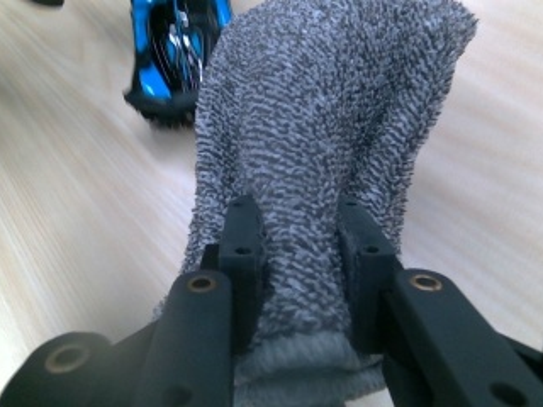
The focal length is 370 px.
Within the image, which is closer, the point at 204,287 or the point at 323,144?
the point at 204,287

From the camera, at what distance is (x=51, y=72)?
9.97 inches

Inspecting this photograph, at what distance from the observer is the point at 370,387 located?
3.33 inches

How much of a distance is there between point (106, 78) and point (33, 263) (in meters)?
0.129

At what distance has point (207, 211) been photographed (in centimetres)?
9.8

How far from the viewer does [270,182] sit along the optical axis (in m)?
0.084

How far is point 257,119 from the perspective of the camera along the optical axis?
0.090 m

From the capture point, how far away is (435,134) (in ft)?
0.647

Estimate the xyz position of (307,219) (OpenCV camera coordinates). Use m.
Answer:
(0.008, 0.003, 0.079)

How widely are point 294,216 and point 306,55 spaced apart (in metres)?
0.042

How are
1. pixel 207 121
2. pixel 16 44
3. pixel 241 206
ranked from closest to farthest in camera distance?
pixel 241 206 → pixel 207 121 → pixel 16 44

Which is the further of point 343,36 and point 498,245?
point 498,245

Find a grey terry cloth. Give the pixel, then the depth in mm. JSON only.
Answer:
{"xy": [326, 102], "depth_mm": 89}

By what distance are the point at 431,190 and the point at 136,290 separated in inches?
6.00

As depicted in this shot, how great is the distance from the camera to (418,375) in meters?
0.057

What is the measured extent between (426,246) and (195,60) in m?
0.153

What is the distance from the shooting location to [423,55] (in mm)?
97

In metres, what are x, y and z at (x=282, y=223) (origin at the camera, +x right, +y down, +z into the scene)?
(0.002, 0.004, 0.078)
